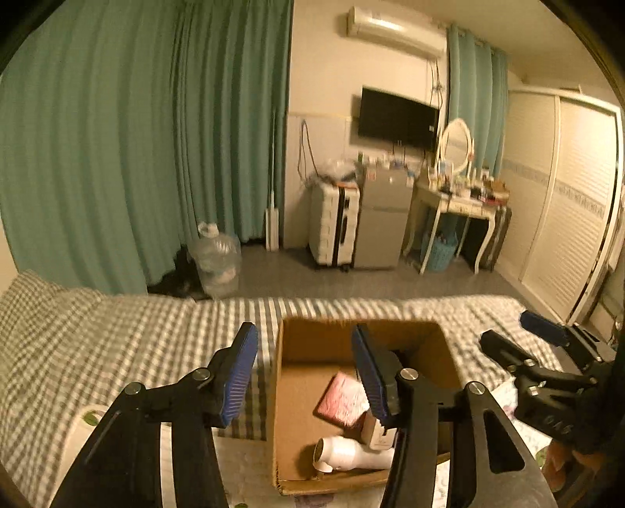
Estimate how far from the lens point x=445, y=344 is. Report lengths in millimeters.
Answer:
261
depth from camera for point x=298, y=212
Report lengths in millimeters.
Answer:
2014
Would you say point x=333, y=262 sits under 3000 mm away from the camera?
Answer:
Yes.
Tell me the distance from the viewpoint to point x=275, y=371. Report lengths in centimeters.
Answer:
21.9
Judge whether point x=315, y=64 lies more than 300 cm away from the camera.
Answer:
No.
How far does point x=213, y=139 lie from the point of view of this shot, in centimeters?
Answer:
165.4
